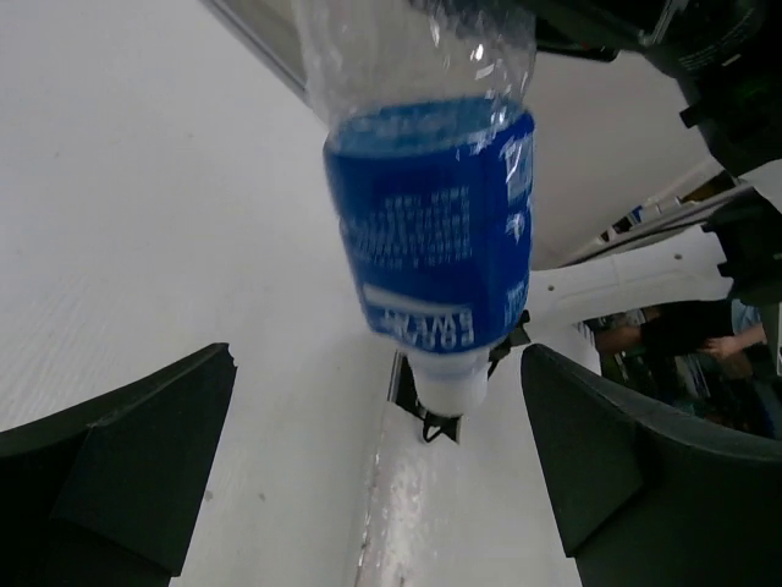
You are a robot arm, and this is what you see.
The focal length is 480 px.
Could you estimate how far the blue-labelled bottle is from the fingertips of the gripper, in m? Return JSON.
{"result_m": 0.078}
